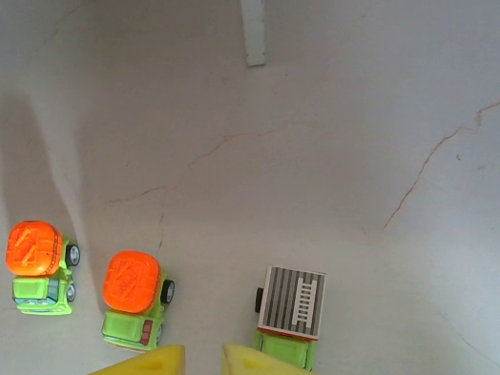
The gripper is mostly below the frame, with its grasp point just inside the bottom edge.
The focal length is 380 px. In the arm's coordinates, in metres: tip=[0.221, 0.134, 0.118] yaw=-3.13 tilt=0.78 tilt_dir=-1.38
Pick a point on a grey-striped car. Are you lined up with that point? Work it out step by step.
Grey-striped car: at (291, 316)
Going straight down, the gripper lands at: (238, 353)
Error right in the picture ≈ 0.026 m
Error up in the picture ≈ 0.016 m
Picture right, in the arm's axes = (cos(yaw), sin(yaw)) = (cos(-3.13), sin(-3.13)) = (-1.000, -0.012)
Picture up, in the arm's axes = (-sin(yaw), cos(yaw)) = (0.012, -1.000)
Move = error right × picture right + error up × picture up = 0.026 × (-1.000, -0.012) + 0.016 × (0.012, -1.000) = (-0.026, -0.016) m
Target = tip + move = (0.221, 0.134) + (-0.026, -0.016) = (0.195, 0.118) m
Distance to move = √((-0.026)² + (-0.016)²) = 0.031 m
Lined up (within 0.02 m)? 0.031 ≥ 0.02, so no
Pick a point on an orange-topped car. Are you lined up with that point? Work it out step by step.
Orange-topped car: at (38, 264)
Going straight down, the gripper lands at: (238, 353)
Error right in the picture ≈ -0.100 m
Error up in the picture ≈ 0.042 m
Picture right, in the arm's axes = (cos(yaw), sin(yaw)) = (cos(-3.13), sin(-3.13)) = (-1.000, -0.012)
Picture up, in the arm's axes = (-sin(yaw), cos(yaw)) = (0.012, -1.000)
Move = error right × picture right + error up × picture up = -0.100 × (-1.000, -0.012) + 0.042 × (0.012, -1.000) = (0.101, -0.041) m
Target = tip + move = (0.221, 0.134) + (0.101, -0.041) = (0.322, 0.093) m
Distance to move = √(0.101² + (-0.041)²) = 0.109 m
Lined up (within 0.02 m)? 0.109 ≥ 0.02, so no
